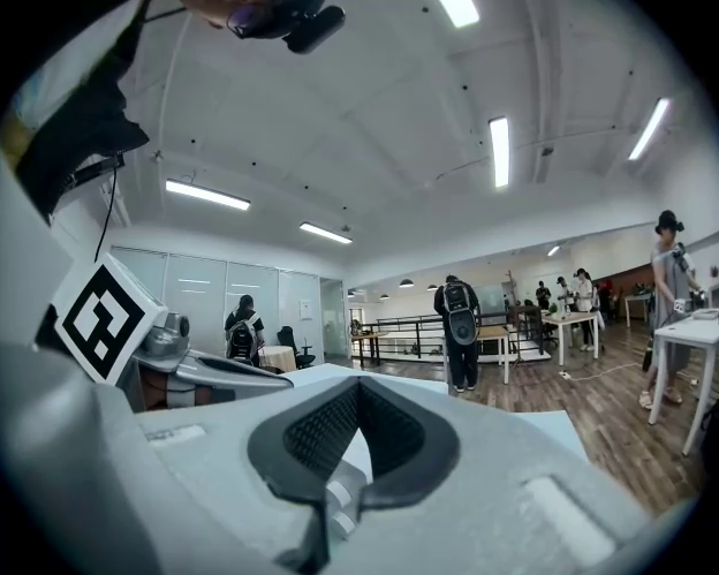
distance from camera to pixel (407, 141)	2.16 meters
depth reading for pixel (220, 197)	1.79 meters
pixel (259, 428) z distance from camera	0.05 meters
more remote of pixel (271, 312) and pixel (386, 277)	pixel (386, 277)
distance camera to pixel (372, 150)	2.35 meters
measured depth of pixel (390, 242)	4.36 meters
Euclidean pixel (390, 242)–pixel (220, 197)	3.67 meters
range pixel (407, 141) to pixel (259, 428)	3.22 meters
